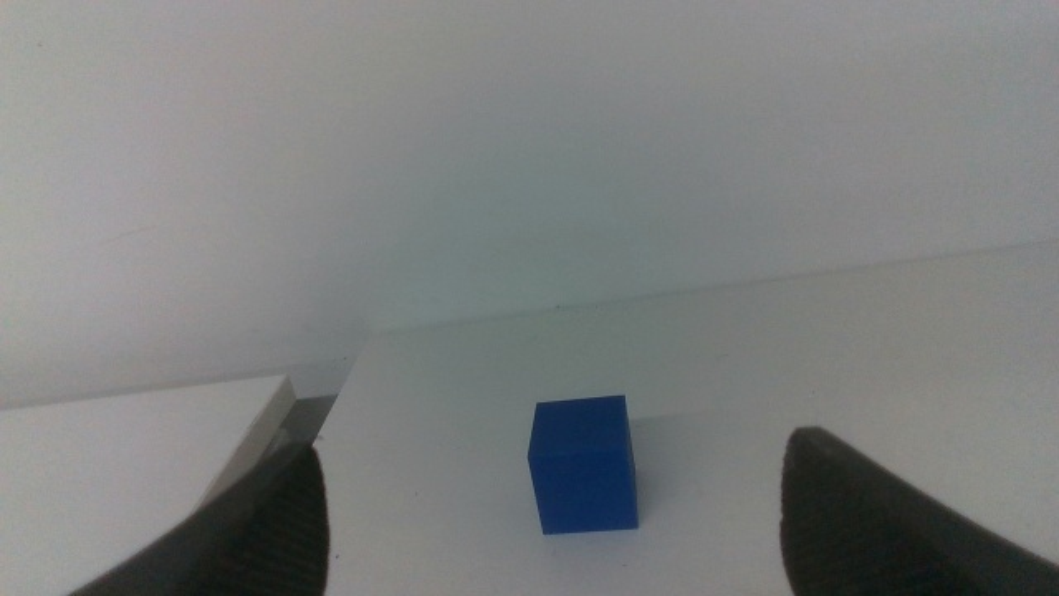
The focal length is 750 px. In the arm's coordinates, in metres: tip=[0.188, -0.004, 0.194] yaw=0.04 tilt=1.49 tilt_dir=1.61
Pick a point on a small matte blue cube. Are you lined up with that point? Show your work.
Small matte blue cube: pixel (584, 464)
Spot straight below the gripper: below the picture
Error right in the picture ≈ 0.005 m
Error up in the picture ≈ 0.207 m
Picture right, in the arm's axes = (cos(yaw), sin(yaw)) = (cos(0.04), sin(0.04)) = (0.999, 0.040)
Picture up, in the arm's axes = (-sin(yaw), cos(yaw)) = (-0.040, 0.999)
Move = error right · picture right + error up · picture up = 0.005 · (0.999, 0.040) + 0.207 · (-0.040, 0.999) = (-0.003, 0.207) m
New position = tip + move = (0.188, -0.004) + (-0.003, 0.207) = (0.185, 0.203) m
Length of the move = √((-0.003)² + 0.207²) = 0.207 m
Lined up (within 0.02 m)? 0.207 ≥ 0.02, so no
